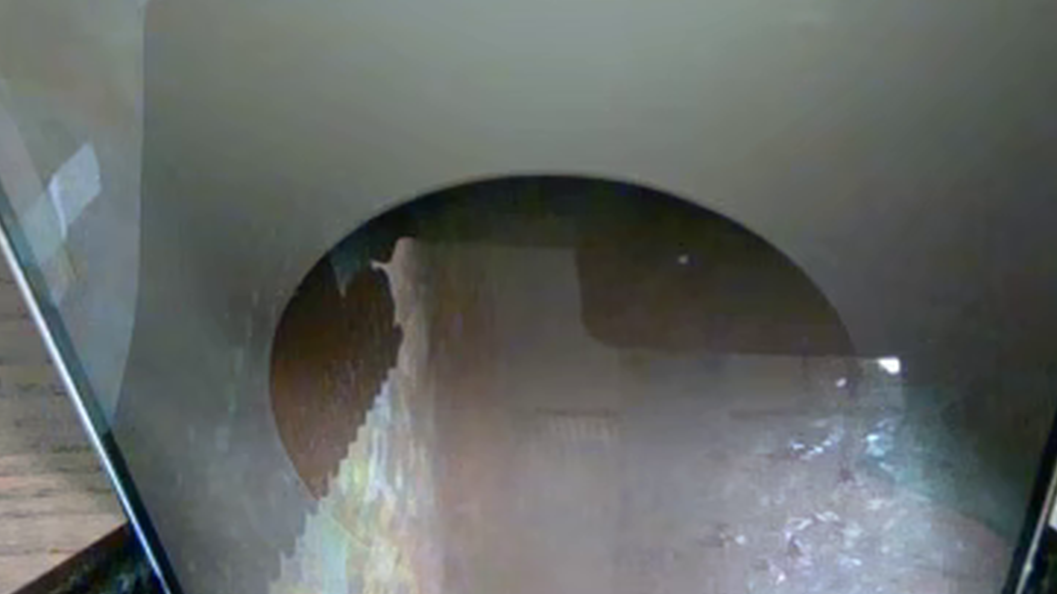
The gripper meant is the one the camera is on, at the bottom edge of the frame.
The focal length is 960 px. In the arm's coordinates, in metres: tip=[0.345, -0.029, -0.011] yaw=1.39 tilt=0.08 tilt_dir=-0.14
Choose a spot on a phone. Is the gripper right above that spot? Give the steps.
Phone: at (560, 65)
Spot straight below the gripper: (603, 568)
Offset right in the image: about -0.003 m
Offset up in the image: about 0.054 m
Image right, in the arm's axes = (cos(yaw), sin(yaw)) = (cos(1.39), sin(1.39)) = (0.180, 0.984)
Image up, in the arm's axes = (-sin(yaw), cos(yaw)) = (-0.984, 0.180)
Move = offset right * image right + offset up * image up = -0.003 * (0.180, 0.984) + 0.054 * (-0.984, 0.180) = (-0.054, 0.007) m
Goal = tip + move = (0.345, -0.029) + (-0.054, 0.007) = (0.291, -0.022) m
Length of the move = sqrt((-0.054)^2 + 0.007^2) = 0.054 m
Lined up (within 0.02 m)? 0.054 >= 0.02, so no
